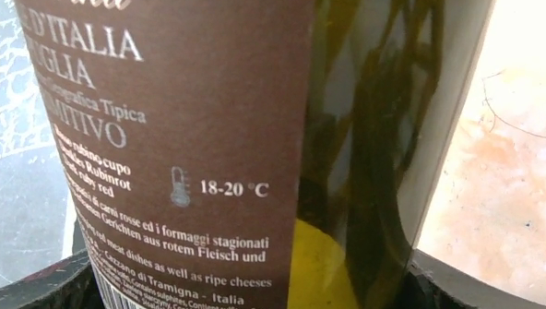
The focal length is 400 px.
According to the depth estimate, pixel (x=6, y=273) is 34.8 cm from the camera.
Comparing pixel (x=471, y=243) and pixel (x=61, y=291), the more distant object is pixel (x=471, y=243).
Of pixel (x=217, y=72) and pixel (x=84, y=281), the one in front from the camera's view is pixel (x=217, y=72).
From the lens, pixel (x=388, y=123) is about 5.7 cm away.
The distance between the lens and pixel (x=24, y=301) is 7.2 cm.
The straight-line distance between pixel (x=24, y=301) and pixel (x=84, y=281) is 1.6 cm.
